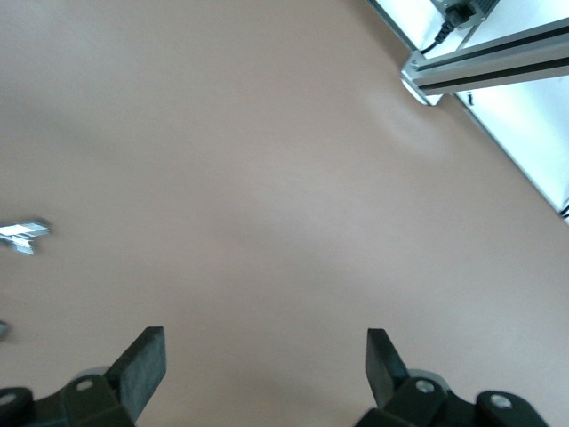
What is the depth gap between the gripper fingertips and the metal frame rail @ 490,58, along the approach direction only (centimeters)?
23.4

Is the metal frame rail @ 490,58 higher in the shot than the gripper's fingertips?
yes

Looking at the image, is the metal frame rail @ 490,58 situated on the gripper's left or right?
right

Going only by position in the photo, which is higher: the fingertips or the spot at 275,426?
the fingertips

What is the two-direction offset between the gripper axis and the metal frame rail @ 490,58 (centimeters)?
23.4 to the right, 21.9 up

